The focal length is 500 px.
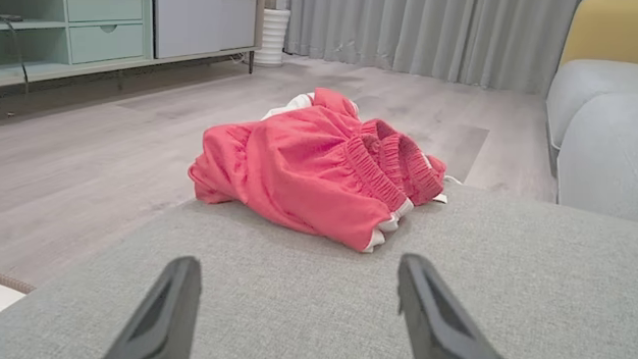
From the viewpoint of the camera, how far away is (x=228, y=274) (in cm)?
32.2

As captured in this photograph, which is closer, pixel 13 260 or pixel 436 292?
pixel 436 292

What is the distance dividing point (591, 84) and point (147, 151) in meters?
1.555

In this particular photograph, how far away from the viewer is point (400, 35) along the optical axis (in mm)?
3901

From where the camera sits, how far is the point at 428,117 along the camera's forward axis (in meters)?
2.548

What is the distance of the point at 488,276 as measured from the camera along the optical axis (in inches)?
13.25

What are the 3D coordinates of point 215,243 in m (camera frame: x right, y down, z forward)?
(-0.077, 0.048, 0.365)

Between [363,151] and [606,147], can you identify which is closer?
[363,151]

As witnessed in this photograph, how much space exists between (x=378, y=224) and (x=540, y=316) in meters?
0.126

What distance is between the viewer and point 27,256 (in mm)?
990

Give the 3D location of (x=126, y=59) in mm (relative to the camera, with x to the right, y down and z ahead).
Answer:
(-831, -517, 2175)

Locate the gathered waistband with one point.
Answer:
[374, 167]

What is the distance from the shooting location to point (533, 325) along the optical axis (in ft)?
0.951

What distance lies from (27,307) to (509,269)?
1.050 feet

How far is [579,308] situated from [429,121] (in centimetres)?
221.7

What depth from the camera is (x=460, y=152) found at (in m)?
2.041

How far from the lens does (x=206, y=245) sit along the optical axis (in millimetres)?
362

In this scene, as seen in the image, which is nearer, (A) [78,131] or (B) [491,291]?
(B) [491,291]
